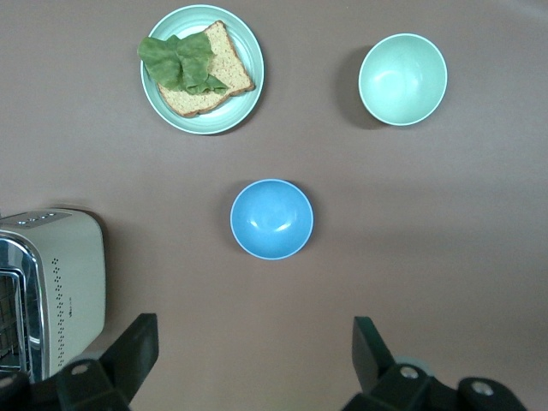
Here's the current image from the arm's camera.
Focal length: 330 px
> Which thirds line could the cream toaster reach without crossing the centre of the frame: right or left?
left
> Counting everything to the gripper's right as seen by the camera, is the cream toaster one of the things counted?
no
